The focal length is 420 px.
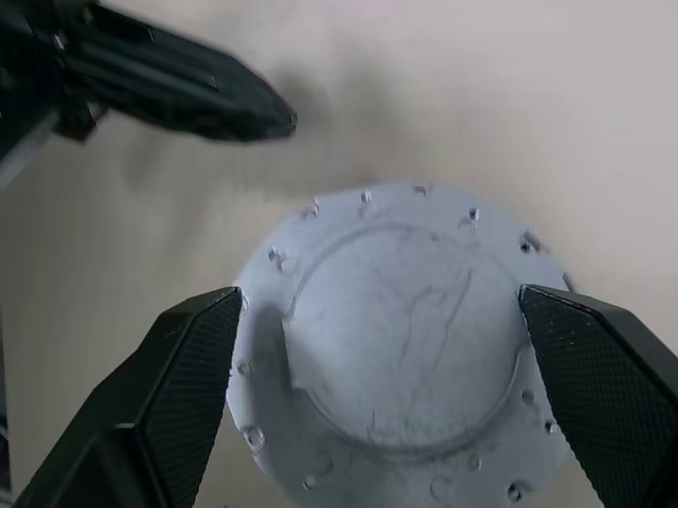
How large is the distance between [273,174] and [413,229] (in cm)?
9.6

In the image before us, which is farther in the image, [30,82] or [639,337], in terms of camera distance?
[30,82]

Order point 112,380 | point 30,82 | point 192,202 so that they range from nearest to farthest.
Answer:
point 112,380, point 30,82, point 192,202

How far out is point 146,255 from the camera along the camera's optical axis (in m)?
0.172

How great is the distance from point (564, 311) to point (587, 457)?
2.6 centimetres

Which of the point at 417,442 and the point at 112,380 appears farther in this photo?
the point at 417,442

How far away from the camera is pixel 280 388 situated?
96 mm

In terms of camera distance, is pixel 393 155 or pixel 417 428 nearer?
pixel 417 428

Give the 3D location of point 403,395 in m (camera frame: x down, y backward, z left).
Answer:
(0.031, -0.091, -0.015)

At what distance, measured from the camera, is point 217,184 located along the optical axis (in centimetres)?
18.6

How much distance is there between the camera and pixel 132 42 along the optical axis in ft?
0.410

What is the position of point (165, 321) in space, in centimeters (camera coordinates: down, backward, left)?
(1.2, -7.6, 3.1)

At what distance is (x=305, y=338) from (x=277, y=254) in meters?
0.024

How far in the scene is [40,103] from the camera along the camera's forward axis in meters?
0.129

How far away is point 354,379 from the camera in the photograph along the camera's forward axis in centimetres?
9.3

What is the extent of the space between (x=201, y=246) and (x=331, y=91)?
100 millimetres

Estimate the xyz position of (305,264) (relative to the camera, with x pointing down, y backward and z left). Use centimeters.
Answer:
(0.2, -10.6, 0.7)

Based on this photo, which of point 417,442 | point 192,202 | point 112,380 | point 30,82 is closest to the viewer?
point 112,380

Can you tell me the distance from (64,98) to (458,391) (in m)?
0.145

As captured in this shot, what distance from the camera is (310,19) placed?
0.772 feet

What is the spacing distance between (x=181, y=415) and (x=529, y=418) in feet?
0.238

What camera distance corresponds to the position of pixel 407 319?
0.097m

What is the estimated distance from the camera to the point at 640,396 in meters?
0.062
